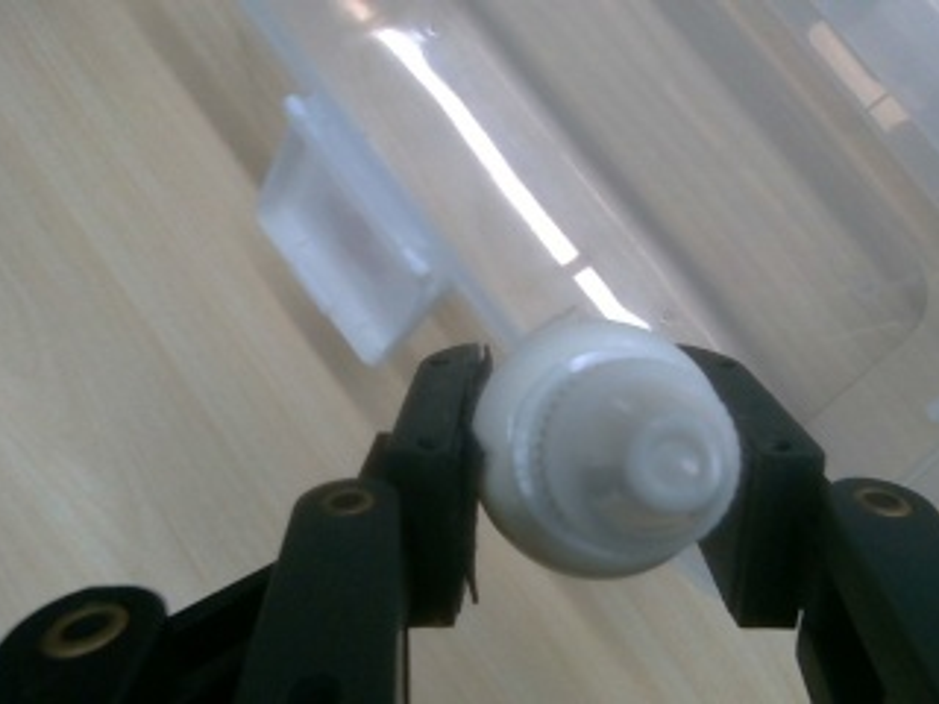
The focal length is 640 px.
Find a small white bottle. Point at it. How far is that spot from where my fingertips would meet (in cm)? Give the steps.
Where the fingertips would meet: at (565, 389), depth ≈ 11.2 cm
Small white bottle: at (605, 432), depth ≈ 7.1 cm
Ahead = object depth − fingertip depth = 7.1 − 11.2 = -4.1 cm
Right of the fingertips ≈ 0.1 cm
Down from the fingertips ≈ 0.2 cm
Straight-line distance = √(ahead² + right² + down²) = √((-4.1)² + 0.1² + 0.2²) = 4.1 cm
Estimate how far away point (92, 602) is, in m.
0.057
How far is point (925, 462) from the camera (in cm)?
27.5
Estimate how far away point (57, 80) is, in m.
0.269
